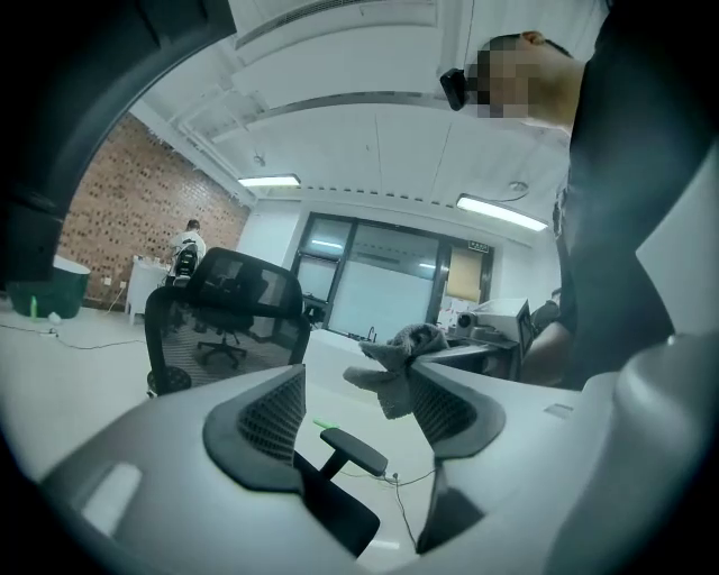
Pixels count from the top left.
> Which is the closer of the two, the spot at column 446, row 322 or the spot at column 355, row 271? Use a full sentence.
Checking the spot at column 446, row 322 against the spot at column 355, row 271, the one with less depth is the spot at column 446, row 322.
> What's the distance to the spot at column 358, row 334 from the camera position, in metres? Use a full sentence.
Along the camera's viewing axis, the spot at column 358, row 334 is 2.88 m out.
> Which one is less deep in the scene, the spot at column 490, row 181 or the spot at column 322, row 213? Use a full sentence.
In the comparison between the spot at column 490, row 181 and the spot at column 322, row 213, the closer to the camera is the spot at column 490, row 181.
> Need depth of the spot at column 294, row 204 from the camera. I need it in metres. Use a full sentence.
In this image, the depth of the spot at column 294, row 204 is roughly 3.20 m.
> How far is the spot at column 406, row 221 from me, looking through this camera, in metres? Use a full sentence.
The distance from the camera to the spot at column 406, row 221 is 2.90 m.
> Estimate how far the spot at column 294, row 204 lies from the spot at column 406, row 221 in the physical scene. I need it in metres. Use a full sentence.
The distance of the spot at column 406, row 221 from the spot at column 294, row 204 is about 2.25 m.
